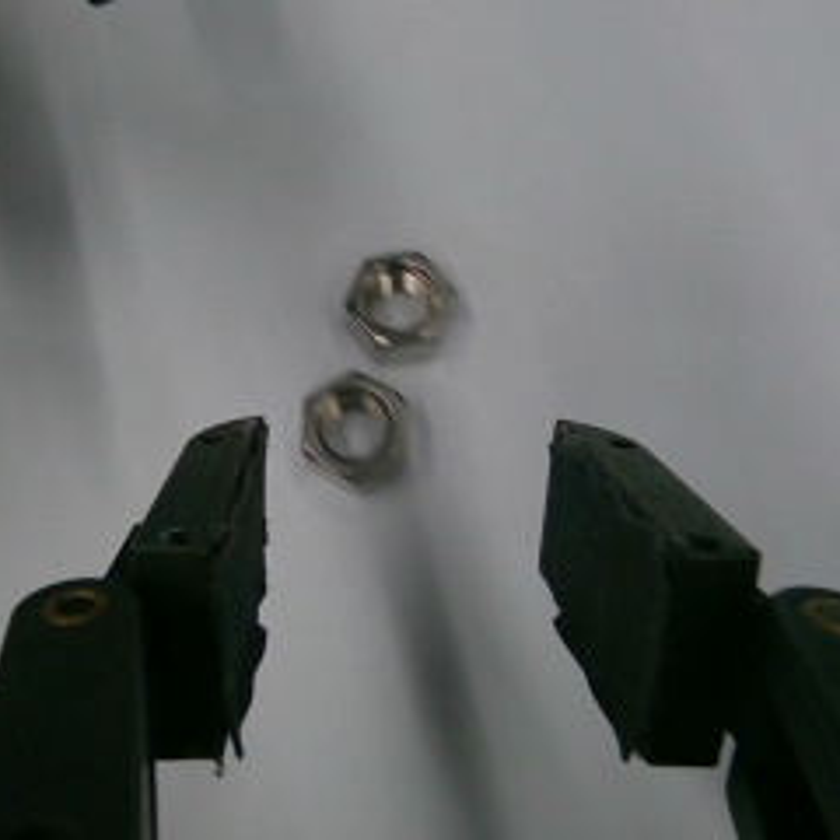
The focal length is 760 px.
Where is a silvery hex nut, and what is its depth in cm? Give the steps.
Position in the image: (355, 393)
Edge pixels: (357, 372), (357, 484)
Size in the image = 484 - 372 = 112 px
True size: about 2.4 cm
Depth = focal length * true size / size in the image = 760 * 2.4 / 112 = 16.3 cm
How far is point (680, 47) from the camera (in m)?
0.185
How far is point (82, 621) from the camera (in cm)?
6.5
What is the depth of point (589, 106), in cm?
18.3
